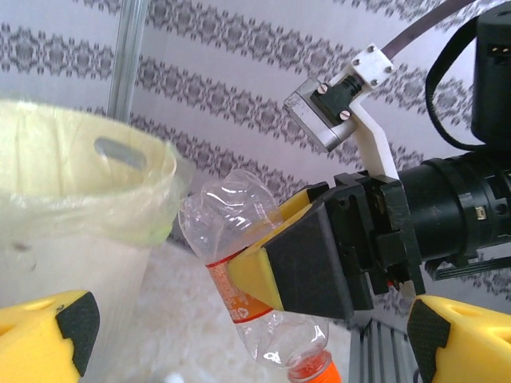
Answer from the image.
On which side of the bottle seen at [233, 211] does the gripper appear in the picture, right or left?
Right
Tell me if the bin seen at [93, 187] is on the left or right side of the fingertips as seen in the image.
Left
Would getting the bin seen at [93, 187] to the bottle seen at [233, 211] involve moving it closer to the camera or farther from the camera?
Closer
